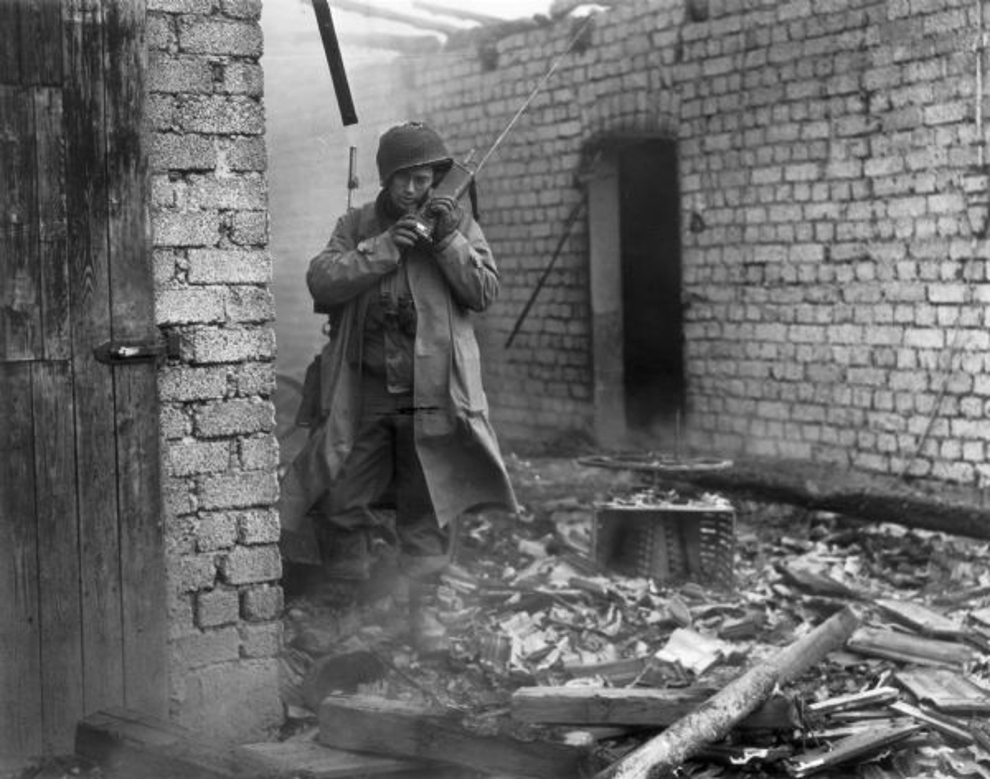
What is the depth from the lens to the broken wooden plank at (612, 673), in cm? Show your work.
Edge pixels: (564, 673), (651, 662)
True span across the line of sight ≈ 39.1 cm
Span in pixels = sqrt((651 - 564)^2 + (673 - 662)^2) = 88 px
Focal length ≈ 1330 px
Distance from the camera = focal length * true span / span in pixels = 1330 * 39.1 / 88 = 590.9 cm
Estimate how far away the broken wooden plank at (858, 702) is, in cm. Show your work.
Edge pixels: (805, 709), (899, 693)
True span across the line of sight ≈ 38.2 cm
Span in pixels = sqrt((899 - 805)^2 + (709 - 693)^2) = 95 px
Distance from the camera = focal length * true span / span in pixels = 1330 * 38.2 / 95 = 534.8 cm
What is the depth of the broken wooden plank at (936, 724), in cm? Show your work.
Edge pixels: (890, 704), (974, 740)
True span across the line of sight ≈ 36.3 cm
Span in pixels = sqrt((974 - 890)^2 + (740 - 704)^2) = 91 px
Distance from the camera = focal length * true span / span in pixels = 1330 * 36.3 / 91 = 530.5 cm
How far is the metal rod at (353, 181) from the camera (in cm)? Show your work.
Edge pixels: (352, 146), (352, 208)
True span across the line of sight ≈ 28.4 cm
Span in pixels = 208 - 146 = 62 px
Distance from the camera = focal length * true span / span in pixels = 1330 * 28.4 / 62 = 609.2 cm
